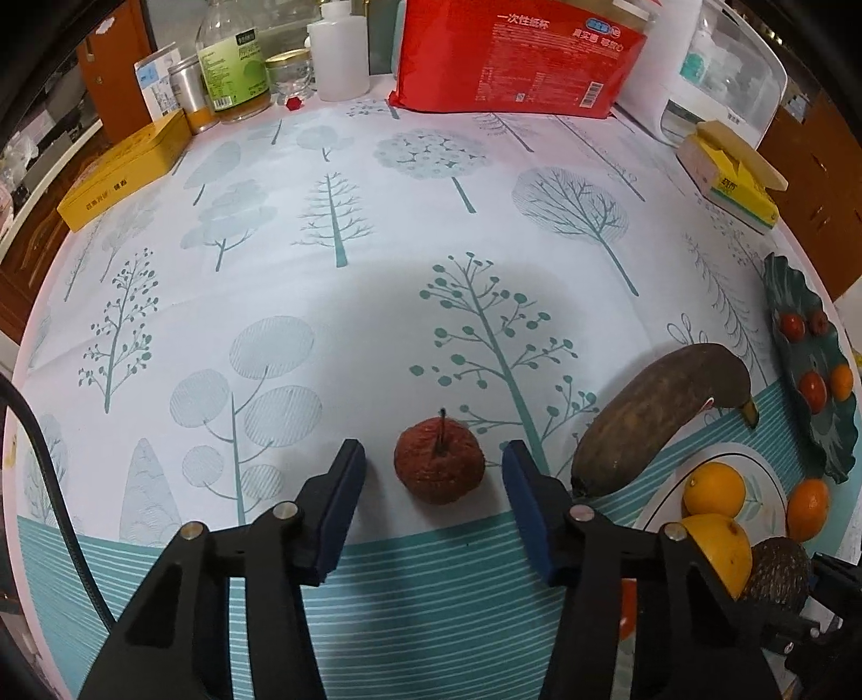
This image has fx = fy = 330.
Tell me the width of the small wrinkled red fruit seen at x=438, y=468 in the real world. Approx. 29 mm.
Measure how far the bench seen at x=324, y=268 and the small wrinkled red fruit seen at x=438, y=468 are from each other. Approx. 117 mm.
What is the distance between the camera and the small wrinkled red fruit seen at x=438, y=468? Approx. 100 mm.
